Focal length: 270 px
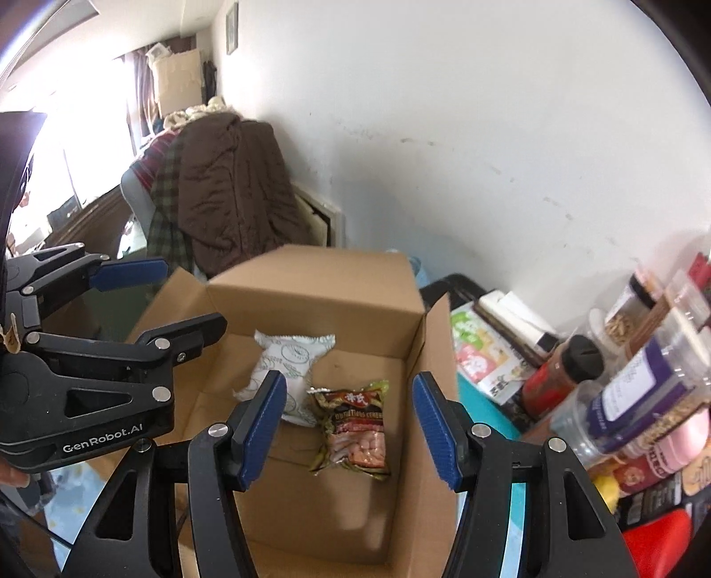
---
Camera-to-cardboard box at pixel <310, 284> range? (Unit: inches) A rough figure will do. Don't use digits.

Eleven inches.

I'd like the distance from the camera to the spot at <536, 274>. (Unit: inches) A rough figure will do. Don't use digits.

Fourteen inches.

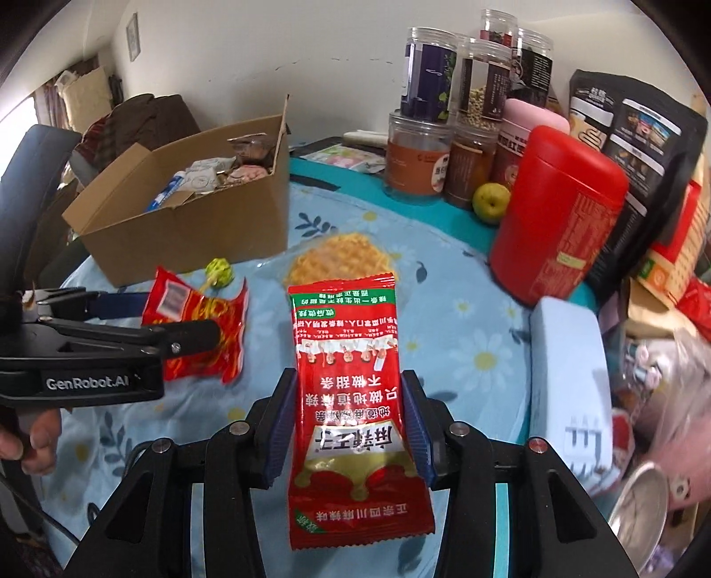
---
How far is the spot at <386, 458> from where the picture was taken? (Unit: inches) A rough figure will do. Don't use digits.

Four inches.

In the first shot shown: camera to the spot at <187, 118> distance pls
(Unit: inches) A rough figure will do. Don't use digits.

Fifty-six inches.

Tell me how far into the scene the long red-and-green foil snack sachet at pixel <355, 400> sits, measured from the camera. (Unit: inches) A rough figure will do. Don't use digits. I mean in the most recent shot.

Four inches.

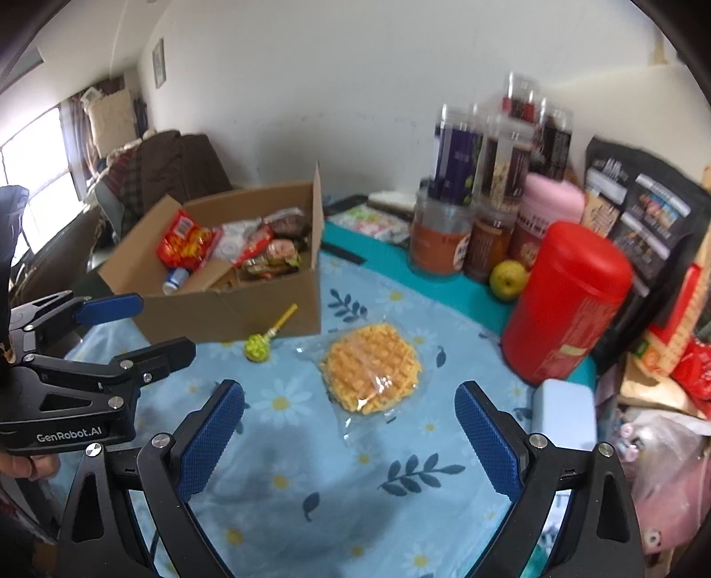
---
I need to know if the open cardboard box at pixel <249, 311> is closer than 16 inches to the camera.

Yes.

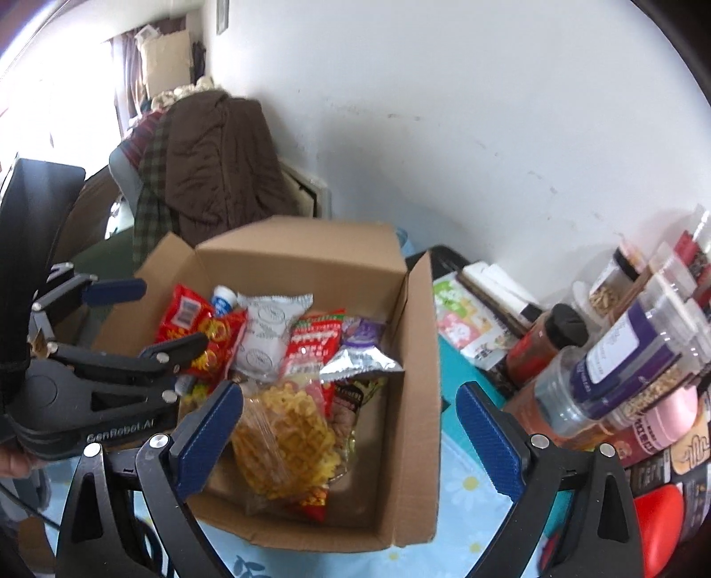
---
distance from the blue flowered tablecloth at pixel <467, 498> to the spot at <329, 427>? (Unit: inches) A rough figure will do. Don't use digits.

Six inches.

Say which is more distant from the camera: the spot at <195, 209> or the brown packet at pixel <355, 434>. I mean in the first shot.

The spot at <195, 209>.

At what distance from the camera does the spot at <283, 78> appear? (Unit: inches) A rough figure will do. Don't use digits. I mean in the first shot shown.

Twenty-nine inches.

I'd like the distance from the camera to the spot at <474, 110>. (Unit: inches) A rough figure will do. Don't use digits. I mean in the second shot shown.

Nine inches.

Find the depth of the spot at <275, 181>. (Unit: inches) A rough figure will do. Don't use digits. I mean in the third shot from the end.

Eight inches.

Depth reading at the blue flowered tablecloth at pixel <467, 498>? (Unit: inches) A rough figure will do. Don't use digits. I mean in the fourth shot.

Eight inches.

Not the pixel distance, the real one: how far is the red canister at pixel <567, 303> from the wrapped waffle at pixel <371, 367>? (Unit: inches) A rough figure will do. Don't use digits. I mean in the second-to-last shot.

Seven inches.

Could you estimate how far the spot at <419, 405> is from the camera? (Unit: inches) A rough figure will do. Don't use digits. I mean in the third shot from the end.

Four inches.

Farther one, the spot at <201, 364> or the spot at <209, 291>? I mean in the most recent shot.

The spot at <209, 291>.

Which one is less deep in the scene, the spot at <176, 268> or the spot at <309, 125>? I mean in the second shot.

The spot at <176, 268>.

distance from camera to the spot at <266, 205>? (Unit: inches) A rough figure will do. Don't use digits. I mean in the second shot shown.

Eight inches.

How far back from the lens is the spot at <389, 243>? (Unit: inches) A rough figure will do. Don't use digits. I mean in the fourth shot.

Thirteen inches.

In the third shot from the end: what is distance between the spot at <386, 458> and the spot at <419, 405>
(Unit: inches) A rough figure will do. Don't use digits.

One inch.

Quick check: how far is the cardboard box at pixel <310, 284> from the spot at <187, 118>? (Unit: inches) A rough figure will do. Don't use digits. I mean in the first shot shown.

Eighty-four inches.

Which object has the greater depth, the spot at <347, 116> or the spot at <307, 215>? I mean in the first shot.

The spot at <307, 215>.

